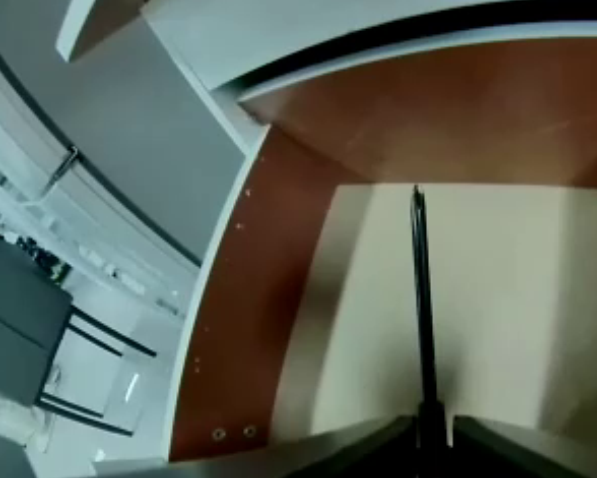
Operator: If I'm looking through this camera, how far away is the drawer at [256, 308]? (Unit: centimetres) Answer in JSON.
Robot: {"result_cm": 25.9}
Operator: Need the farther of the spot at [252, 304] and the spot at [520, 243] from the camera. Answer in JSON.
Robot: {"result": "spot at [252, 304]"}
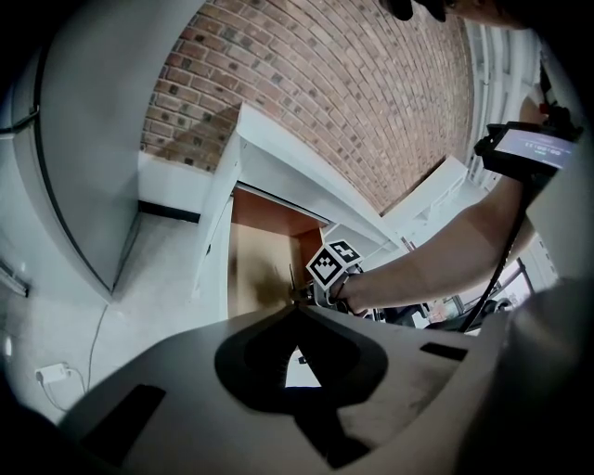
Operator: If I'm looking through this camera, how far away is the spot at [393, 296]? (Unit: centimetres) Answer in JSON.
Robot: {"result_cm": 18.0}
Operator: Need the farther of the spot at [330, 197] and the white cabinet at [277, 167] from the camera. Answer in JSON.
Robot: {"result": "spot at [330, 197]"}
